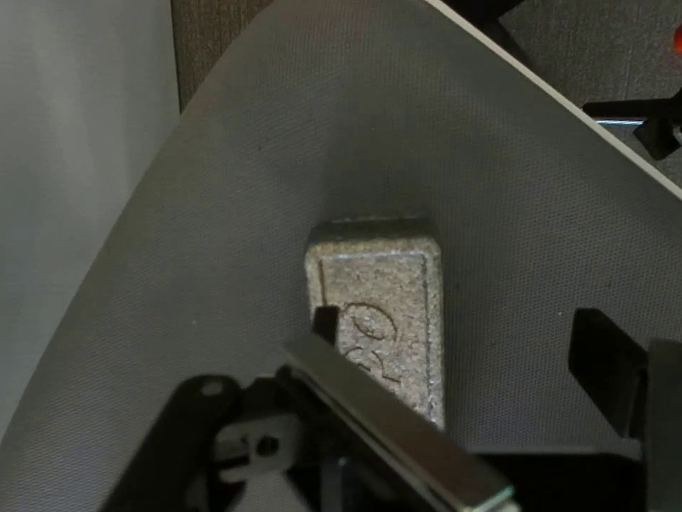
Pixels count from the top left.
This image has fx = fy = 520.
Query: Estimate the distance from the camera to point <130, 328>. Give it in cm.
Result: 25.5
Query: Can you tell me which is farther away, point <87, 317> or point <246, 456>?
Result: point <87, 317>
Query: depth from camera for point <602, 30>
Give it in cm.
Result: 85.3
Query: From the camera, how far is point <339, 220>, in cm?
Result: 23.1
